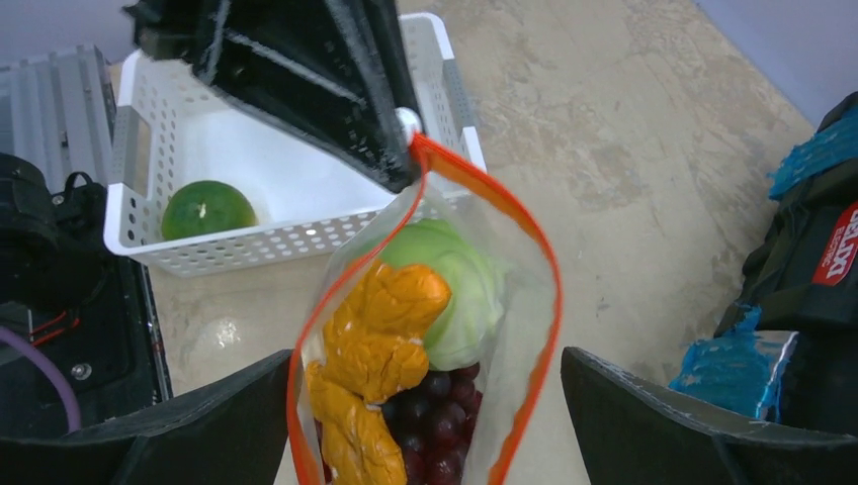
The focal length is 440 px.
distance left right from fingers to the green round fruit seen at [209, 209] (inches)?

Left: 7.3 inches.

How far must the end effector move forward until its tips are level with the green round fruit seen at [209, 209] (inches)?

8.3 inches.

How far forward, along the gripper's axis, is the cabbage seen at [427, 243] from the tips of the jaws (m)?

0.097 meters.

